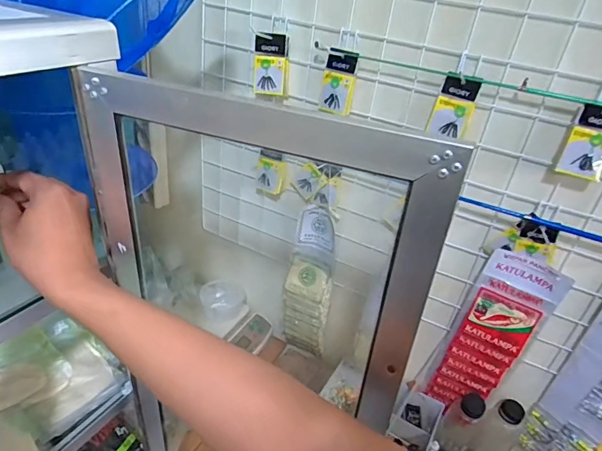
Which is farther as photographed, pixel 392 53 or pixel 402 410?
pixel 402 410

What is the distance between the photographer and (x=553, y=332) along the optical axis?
2.247 ft

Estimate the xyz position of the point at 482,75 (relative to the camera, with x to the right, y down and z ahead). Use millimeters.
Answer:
(246, -204, 578)

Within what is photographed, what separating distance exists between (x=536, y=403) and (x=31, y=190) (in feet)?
2.730

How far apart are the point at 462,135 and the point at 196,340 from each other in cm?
47.0

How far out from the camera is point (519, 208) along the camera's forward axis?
63.6 centimetres

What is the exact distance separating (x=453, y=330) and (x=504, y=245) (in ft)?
0.641

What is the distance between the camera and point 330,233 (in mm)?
797

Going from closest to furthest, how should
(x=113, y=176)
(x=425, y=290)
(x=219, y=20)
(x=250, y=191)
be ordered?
(x=425, y=290) < (x=113, y=176) < (x=219, y=20) < (x=250, y=191)

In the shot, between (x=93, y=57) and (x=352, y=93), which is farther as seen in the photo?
(x=352, y=93)

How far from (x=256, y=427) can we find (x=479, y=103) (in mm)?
512

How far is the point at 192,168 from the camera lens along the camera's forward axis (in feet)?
2.913

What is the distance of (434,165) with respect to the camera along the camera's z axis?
0.258m

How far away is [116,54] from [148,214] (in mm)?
678

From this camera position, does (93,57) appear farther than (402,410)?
No

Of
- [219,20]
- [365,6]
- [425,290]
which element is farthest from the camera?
[219,20]

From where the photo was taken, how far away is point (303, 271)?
84.5 centimetres

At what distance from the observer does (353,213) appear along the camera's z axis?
0.752m

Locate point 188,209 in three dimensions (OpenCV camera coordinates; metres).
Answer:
(-0.249, -0.036, 0.942)

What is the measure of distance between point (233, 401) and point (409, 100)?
1.625 feet

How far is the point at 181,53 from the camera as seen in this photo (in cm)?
78.5

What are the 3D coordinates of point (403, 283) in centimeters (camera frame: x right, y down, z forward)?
(7.4, 4.2, 30.9)

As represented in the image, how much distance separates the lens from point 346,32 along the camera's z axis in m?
0.633
